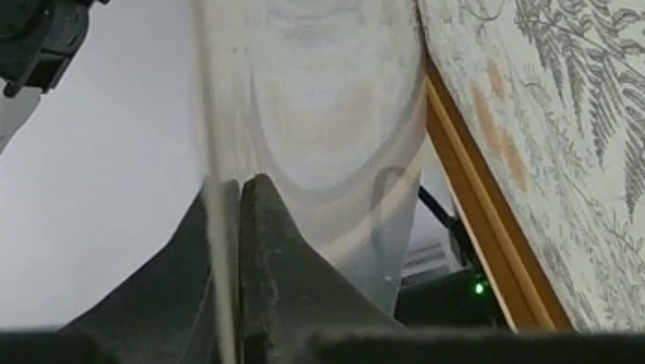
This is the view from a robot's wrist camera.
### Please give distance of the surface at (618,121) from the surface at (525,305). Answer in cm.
I get 21.1 centimetres.

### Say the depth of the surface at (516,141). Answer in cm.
Estimated at 33.3 centimetres.

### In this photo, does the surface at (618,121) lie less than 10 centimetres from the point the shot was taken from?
No

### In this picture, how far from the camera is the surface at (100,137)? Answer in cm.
I'd say 72.8 centimetres.

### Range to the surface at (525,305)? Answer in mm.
About 404 millimetres.

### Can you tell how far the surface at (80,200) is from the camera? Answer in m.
About 0.767 metres from the camera.

